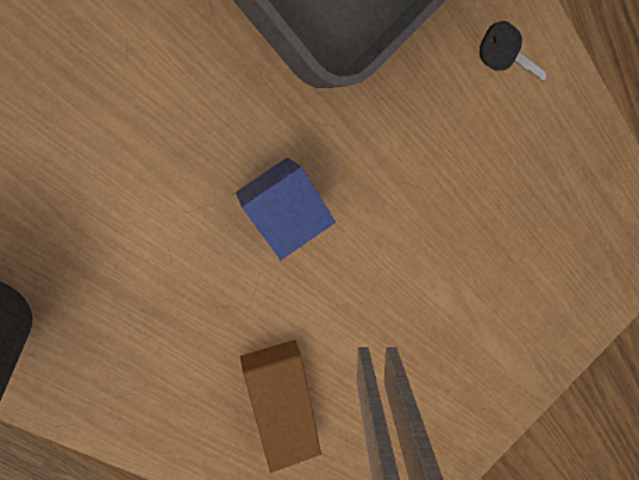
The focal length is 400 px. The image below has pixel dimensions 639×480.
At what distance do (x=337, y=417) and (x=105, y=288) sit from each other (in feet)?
0.64

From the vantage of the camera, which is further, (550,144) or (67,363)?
(550,144)

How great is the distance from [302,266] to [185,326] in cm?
8.4

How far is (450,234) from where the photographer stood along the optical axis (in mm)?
289

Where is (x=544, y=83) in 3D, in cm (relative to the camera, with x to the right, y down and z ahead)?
(15.2, -10.6, 27.1)

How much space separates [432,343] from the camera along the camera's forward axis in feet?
1.04

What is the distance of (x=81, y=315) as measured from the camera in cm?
23.3

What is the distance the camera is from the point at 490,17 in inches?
9.69

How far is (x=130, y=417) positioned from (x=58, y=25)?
232 mm

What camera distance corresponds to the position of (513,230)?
304 mm

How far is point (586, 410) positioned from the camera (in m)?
0.41

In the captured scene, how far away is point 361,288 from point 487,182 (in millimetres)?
116

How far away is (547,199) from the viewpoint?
11.95 inches

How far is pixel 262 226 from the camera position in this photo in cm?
20.8

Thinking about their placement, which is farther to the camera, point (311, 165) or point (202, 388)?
point (202, 388)

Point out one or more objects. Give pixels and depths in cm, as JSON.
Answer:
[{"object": "key", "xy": [505, 49], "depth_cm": 25.2}, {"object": "cube", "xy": [285, 207], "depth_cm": 20.9}, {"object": "block", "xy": [281, 405], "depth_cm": 26.9}]

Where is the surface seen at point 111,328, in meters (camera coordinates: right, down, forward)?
(-0.126, 0.053, 0.240)
